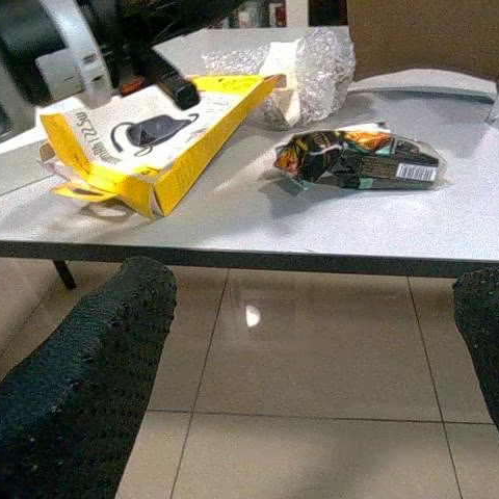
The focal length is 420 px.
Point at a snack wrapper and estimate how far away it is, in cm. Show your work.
Location: (363, 159)
Edges: (276, 156), (439, 156)
Size in pixels = 439 - 276 = 163 px
Actual size ~ 11.5 cm
Depth = focal length * actual size / size in pixels = 420 * 11.5 / 163 = 29.6 cm
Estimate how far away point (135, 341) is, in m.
0.08
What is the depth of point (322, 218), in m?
0.28
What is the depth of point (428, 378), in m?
0.91
